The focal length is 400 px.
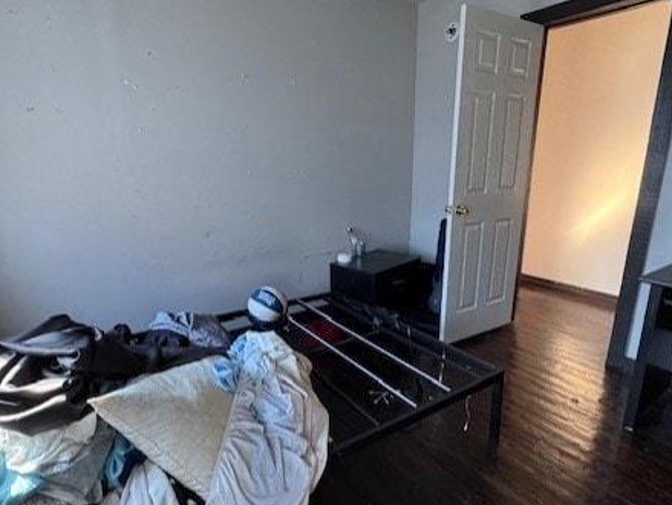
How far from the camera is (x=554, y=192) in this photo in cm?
398

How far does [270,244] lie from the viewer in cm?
292

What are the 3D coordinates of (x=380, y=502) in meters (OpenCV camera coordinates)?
(0.18, 0.99, 1.57)

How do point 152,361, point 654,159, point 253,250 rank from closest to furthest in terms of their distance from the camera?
point 152,361 < point 654,159 < point 253,250

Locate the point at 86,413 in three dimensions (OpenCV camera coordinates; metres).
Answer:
(-0.68, 0.44, 1.11)

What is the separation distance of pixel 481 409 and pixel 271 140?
2122mm

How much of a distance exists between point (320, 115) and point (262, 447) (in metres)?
2.38

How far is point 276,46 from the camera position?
268 cm

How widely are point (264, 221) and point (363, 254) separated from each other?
0.87m

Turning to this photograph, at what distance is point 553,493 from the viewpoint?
5.22 feet

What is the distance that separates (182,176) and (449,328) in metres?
2.00

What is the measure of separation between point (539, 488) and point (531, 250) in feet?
10.1

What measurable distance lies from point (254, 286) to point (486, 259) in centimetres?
167

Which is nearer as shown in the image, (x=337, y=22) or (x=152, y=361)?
(x=152, y=361)

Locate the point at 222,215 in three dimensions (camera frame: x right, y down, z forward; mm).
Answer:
(-747, -248, 2686)

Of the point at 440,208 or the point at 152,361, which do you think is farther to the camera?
the point at 440,208

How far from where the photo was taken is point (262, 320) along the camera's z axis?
2309 millimetres

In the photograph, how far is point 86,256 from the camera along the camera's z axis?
7.49ft

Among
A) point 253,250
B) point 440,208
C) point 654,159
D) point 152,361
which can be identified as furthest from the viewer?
point 440,208

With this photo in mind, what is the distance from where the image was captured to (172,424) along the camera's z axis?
1.13 m

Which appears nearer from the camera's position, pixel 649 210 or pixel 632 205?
pixel 649 210

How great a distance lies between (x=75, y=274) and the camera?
7.45 feet

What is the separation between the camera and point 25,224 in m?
2.11
